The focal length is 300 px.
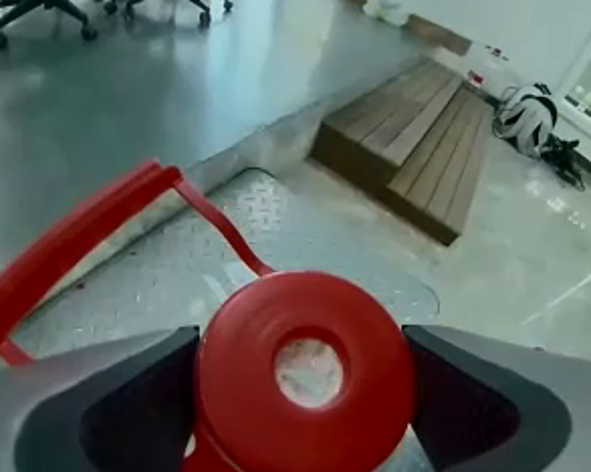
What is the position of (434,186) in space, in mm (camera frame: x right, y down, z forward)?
(576, -194, 1177)

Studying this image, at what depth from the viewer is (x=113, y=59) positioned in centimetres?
85.7

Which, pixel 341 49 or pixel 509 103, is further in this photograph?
pixel 509 103

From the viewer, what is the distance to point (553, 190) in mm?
1658

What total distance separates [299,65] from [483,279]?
113.7 cm

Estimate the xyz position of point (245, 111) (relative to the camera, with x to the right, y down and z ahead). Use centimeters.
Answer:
(-15.2, -36.5, 84.4)

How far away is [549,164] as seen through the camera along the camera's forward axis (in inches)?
74.47

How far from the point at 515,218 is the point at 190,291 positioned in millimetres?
1525

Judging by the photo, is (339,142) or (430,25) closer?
(339,142)

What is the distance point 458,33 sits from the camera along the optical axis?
2074 mm

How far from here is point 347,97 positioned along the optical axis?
119.4cm

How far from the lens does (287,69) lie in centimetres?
109.5

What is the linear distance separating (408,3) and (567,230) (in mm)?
2282

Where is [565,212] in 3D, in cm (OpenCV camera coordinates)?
(168.8, -8.7, 153.0)

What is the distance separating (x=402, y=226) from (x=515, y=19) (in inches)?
89.41

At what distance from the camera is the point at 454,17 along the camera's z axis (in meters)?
2.012

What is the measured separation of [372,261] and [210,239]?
0.406 m

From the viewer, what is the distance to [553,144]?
6.211 ft

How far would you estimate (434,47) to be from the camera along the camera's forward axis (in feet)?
7.071

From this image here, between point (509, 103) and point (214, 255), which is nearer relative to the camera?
point (214, 255)

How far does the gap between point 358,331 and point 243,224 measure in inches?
26.31

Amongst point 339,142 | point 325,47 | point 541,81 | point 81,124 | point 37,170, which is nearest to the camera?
point 37,170

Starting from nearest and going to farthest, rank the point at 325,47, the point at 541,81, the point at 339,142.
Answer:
the point at 339,142 < the point at 325,47 < the point at 541,81
